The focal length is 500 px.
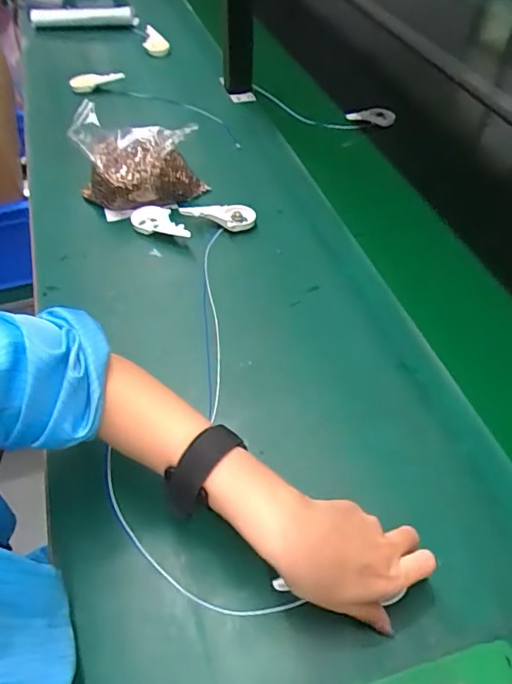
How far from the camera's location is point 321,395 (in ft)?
1.578

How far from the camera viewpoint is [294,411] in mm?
475

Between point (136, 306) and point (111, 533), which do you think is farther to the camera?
point (136, 306)

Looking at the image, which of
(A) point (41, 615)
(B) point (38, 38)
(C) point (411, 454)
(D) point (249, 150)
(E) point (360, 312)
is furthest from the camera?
(B) point (38, 38)

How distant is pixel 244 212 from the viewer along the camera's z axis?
26.00 inches

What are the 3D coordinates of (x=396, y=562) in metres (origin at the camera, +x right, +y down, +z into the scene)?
(0.094, 0.147, 0.334)

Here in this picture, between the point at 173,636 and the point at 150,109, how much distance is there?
2.859 ft

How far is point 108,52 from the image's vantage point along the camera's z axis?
112.8cm

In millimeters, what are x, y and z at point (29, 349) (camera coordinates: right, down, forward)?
(-136, 4, 301)

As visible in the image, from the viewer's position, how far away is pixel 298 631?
355 millimetres

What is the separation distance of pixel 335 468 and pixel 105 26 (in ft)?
3.879

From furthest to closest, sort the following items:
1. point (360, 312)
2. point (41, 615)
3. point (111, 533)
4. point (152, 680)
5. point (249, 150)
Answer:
point (249, 150), point (360, 312), point (111, 533), point (152, 680), point (41, 615)

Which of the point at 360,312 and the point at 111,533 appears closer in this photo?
the point at 111,533

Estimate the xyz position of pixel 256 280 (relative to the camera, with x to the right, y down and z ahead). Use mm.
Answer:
(0, -72, 591)

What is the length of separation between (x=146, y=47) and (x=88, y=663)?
1.148m

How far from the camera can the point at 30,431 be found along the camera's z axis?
1.045 feet

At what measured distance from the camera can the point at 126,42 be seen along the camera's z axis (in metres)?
1.119

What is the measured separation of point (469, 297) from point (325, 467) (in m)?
0.311

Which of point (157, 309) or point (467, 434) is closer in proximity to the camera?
point (467, 434)

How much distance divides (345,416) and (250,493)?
176 millimetres

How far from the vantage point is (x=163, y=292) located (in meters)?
0.571

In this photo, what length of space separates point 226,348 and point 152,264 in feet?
0.570

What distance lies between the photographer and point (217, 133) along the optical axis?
84.1 cm
